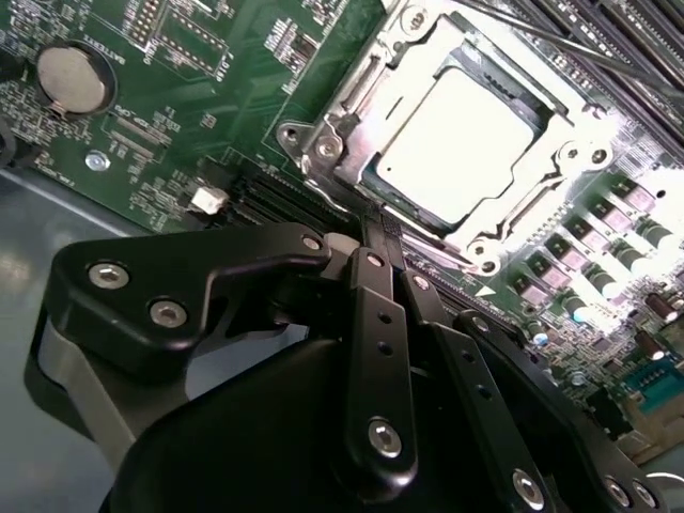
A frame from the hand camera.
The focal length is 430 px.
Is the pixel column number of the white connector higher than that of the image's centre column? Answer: no
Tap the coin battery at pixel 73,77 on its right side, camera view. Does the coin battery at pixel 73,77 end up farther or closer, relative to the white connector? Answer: farther
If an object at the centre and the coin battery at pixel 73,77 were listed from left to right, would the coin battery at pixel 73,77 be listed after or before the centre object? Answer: before
